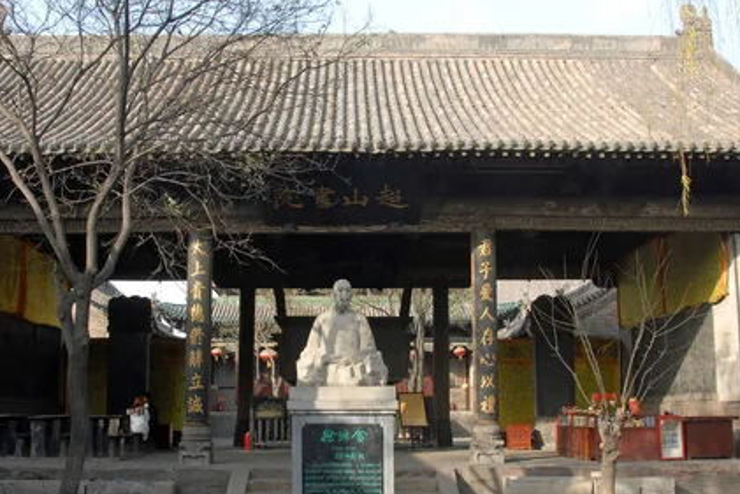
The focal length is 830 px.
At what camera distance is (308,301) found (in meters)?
26.7

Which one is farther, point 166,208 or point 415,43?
point 415,43

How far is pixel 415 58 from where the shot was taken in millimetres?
16273

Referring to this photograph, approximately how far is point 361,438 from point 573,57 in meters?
10.7

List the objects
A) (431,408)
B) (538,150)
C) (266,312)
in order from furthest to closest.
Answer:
(266,312), (431,408), (538,150)

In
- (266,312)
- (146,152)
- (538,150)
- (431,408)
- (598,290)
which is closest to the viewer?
(146,152)

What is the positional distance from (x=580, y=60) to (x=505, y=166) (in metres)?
5.24

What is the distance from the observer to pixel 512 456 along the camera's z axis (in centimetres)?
1257

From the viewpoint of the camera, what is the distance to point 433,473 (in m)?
10.6

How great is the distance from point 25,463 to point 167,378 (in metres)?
5.96

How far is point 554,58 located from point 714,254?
210 inches

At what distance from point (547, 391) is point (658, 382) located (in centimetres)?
229

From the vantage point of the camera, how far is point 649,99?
1400 centimetres

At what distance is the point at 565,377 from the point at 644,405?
161 centimetres

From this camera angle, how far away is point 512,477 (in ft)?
33.6

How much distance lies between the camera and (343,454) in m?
7.72

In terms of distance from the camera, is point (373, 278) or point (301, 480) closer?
point (301, 480)

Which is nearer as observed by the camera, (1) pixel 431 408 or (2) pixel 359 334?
(2) pixel 359 334

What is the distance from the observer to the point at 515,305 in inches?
889

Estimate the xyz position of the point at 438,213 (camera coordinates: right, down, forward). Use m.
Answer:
(1.00, -0.49, 12.25)

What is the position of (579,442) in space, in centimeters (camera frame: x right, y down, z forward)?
(313, 292, 1238)

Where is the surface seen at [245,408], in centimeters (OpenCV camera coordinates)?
(-250, 324, 1641)

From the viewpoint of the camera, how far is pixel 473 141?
11.0 meters
